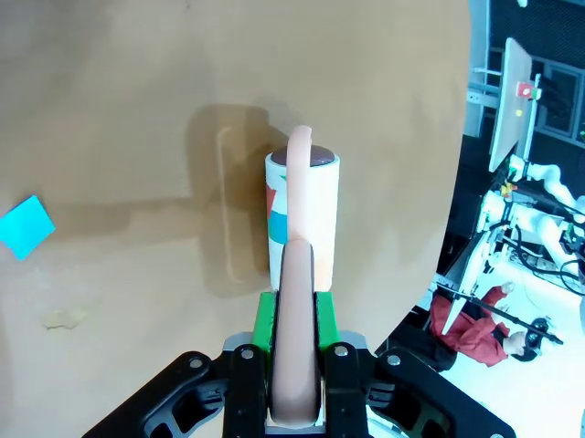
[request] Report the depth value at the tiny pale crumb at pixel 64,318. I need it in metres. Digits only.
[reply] 0.140
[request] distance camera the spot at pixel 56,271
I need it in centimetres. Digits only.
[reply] 13.1
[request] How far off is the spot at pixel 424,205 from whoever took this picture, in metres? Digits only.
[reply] 0.474
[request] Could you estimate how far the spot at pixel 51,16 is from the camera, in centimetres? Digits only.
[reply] 9.0
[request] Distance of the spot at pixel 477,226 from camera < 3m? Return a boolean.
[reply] true
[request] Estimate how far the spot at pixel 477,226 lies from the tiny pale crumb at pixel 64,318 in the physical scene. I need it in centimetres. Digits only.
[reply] 168.4
